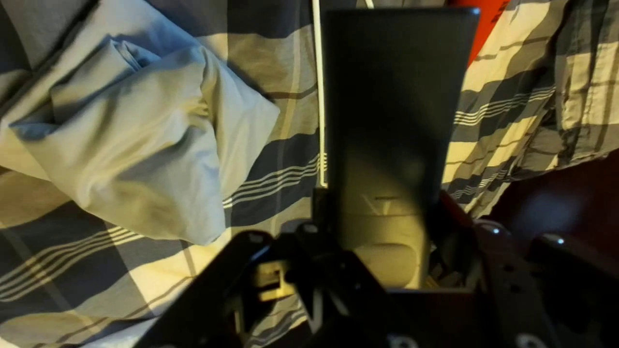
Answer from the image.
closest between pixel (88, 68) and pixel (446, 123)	pixel (446, 123)
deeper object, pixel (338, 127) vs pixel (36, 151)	pixel (36, 151)
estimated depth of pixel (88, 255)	41 centimeters
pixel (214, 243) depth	54 centimeters
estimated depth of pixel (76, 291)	43 centimeters
